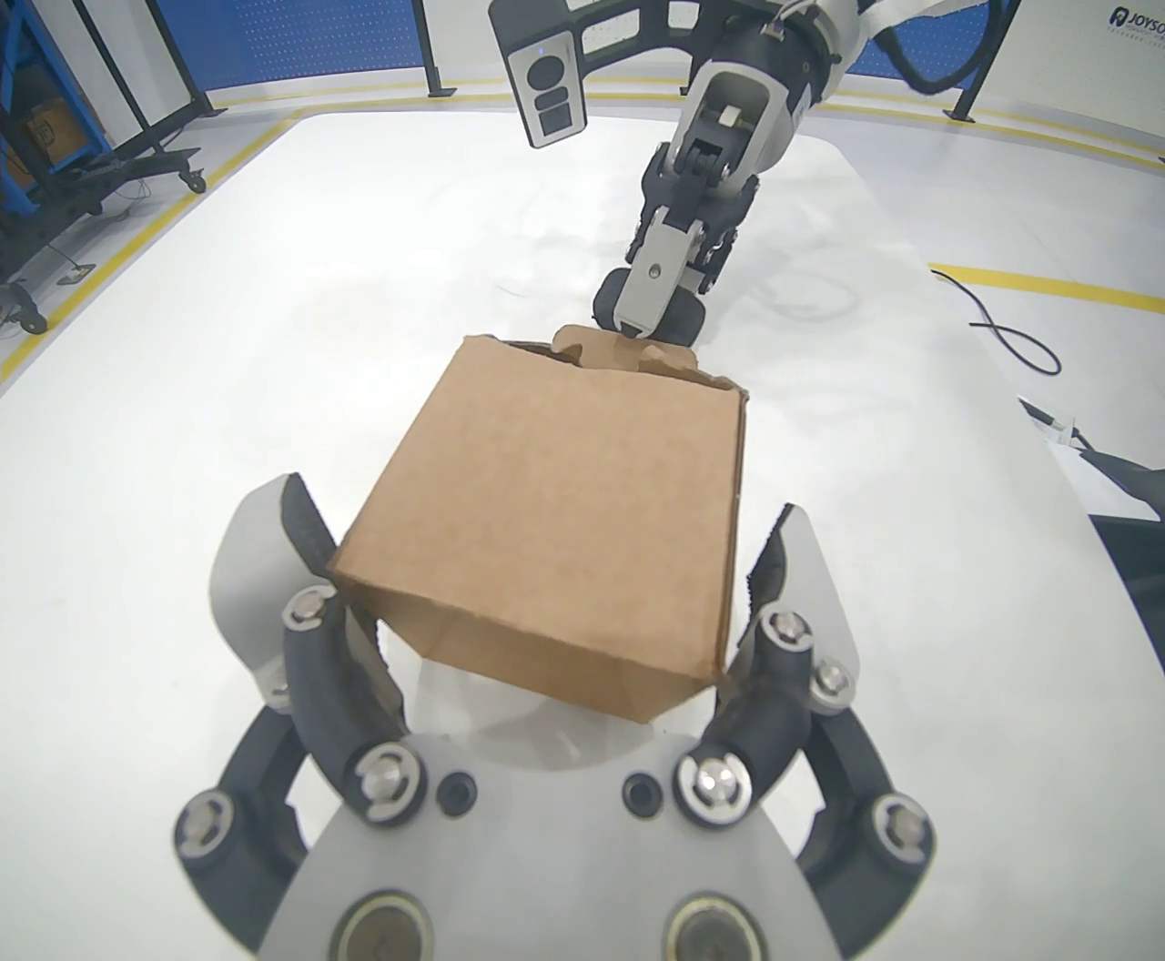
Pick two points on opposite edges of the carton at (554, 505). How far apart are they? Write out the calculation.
True size ≈ 8.3 cm
Edges: (391, 457), (733, 558)
Apparent size = √((733 - 391)² + (558 - 457)²) = 357 px
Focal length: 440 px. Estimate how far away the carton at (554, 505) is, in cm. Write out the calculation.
Distance from the camera = focal length × true size / apparent size = 440 × 8.3 / 357 = 10.2 cm
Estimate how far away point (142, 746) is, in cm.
13.8
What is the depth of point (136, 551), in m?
0.18
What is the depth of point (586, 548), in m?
0.09
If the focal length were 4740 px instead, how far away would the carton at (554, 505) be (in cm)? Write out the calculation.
Distance from the camera = focal length × true size / apparent size = 4740 × 8.3 / 357 = 110.2 cm
